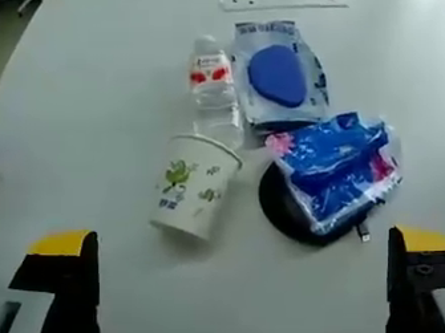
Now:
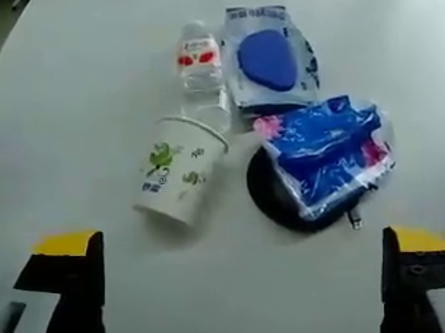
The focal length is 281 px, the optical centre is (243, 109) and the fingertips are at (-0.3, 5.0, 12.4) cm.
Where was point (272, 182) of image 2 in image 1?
[284, 197]
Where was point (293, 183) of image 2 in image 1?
[305, 199]
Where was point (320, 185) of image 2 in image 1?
[330, 200]
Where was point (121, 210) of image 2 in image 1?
[135, 222]
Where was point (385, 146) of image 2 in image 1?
[392, 161]
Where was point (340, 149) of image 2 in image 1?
[350, 165]
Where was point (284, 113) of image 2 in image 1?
[295, 130]
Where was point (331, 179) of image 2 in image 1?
[341, 195]
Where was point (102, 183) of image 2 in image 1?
[116, 197]
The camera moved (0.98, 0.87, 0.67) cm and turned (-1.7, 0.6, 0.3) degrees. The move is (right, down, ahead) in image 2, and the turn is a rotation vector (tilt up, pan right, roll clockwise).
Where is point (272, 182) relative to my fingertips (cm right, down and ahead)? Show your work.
In image 1: (284, 197)
Lens distortion: small
With the camera's turn undone = (284, 197) rotated by (1.7, -0.6, -0.3) degrees = (281, 188)
Disparity in x = 281 - 272 = 9 px, too small to triangulate
Estimated depth: about 26.5 cm
Right of the camera = (x - centre x) * depth / focal length = (272 - 243) * 26.5 / 281 = 2.7 cm
Down from the camera = (y - centre y) * depth / focal length = (182 - 109) * 26.5 / 281 = 6.9 cm
From the fingertips = (right, down, depth) - fingertips = (2.7, 6.9, 26.5) - (-0.3, 5.0, 12.4) = (3.0, 1.9, 14.1) cm
Between the fingers? no
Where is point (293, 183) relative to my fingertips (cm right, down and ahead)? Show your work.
In image 1: (305, 199)
Lens distortion: small
With the camera's turn undone = (305, 199) rotated by (1.7, -0.6, -0.3) degrees = (302, 189)
Disparity in x = 302 - 293 = 9 px, too small to triangulate
Estimated depth: about 22.9 cm
Right of the camera: about 4.2 cm
Down from the camera: about 6.2 cm
From the fingertips = (right, down, depth) - fingertips = (4.2, 6.2, 22.9) - (-0.3, 5.0, 12.4) = (4.5, 1.2, 10.5) cm
Between the fingers? no
